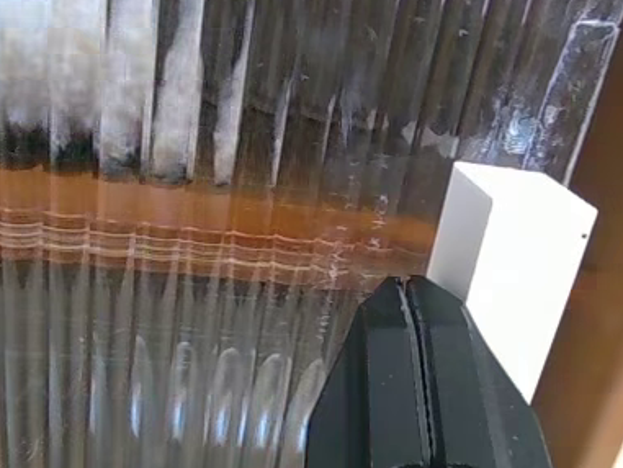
How far does the surface at (322,221) lie from the point of view of this shot? Roughly is fine. -> about 123 millimeters
is the surface at (432,311) behind the surface at (589,97) depth-wise
True or false? -> false
What's the camera depth reading for the surface at (327,151)? Roughly is fine. -> about 120 millimeters
How much distance separates the camera from the surface at (524,27)? Roughly is fine. -> about 118 millimeters
what's the real distance the surface at (524,27) to the surface at (432,311)
Roughly is fine. -> about 60 millimeters
How far is the surface at (403,66) from me, looking through this camera? Roughly is fine. -> about 115 millimeters
